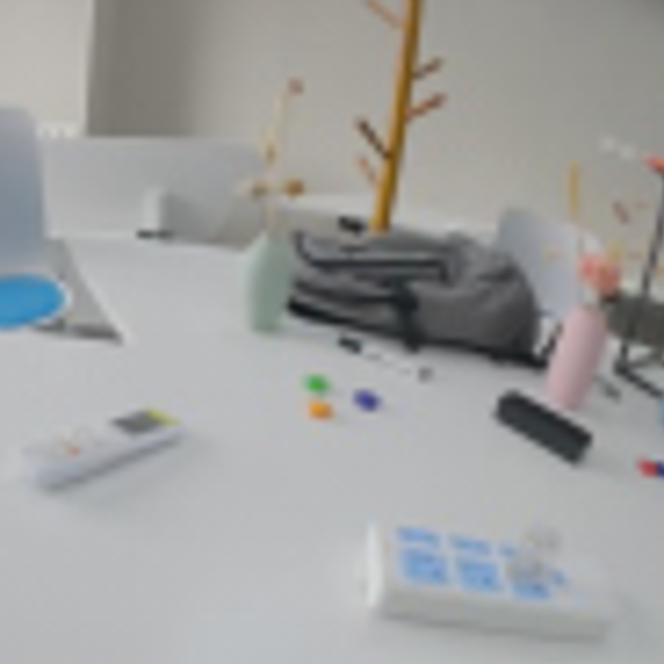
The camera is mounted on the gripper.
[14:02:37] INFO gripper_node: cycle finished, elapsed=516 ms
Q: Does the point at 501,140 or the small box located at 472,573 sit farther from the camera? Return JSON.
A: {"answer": "point at 501,140"}
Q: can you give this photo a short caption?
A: a cluttered white tabletop in a pale room.
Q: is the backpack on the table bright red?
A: no, it's grey
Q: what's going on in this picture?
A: it's a blurry view of a white table with a backpack, two vases, a remote, a white box-like item with blue markings and some small bits on it, with chairs and a wooden coat stand behind.
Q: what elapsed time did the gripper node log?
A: it logged 516 ms.
